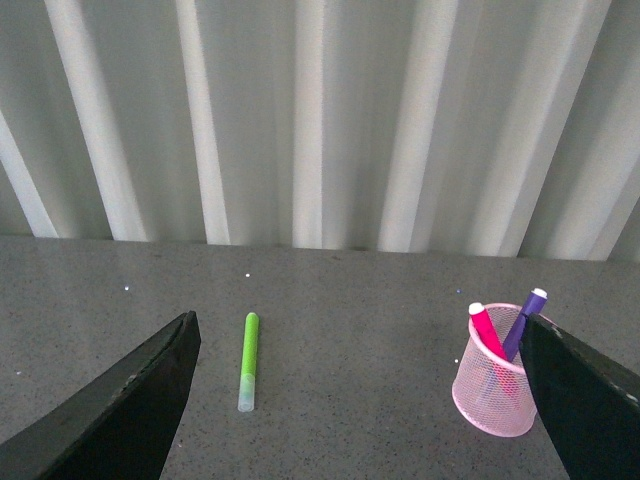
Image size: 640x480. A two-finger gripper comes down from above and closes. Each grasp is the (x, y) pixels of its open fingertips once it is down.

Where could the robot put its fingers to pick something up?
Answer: [[234, 359], [266, 358]]

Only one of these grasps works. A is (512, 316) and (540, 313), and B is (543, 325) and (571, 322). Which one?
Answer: A

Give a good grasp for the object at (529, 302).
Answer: [[513, 318], [542, 315]]

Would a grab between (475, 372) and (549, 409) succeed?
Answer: No

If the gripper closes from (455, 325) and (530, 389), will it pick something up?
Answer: Yes

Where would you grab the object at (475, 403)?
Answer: [[454, 326], [531, 388]]

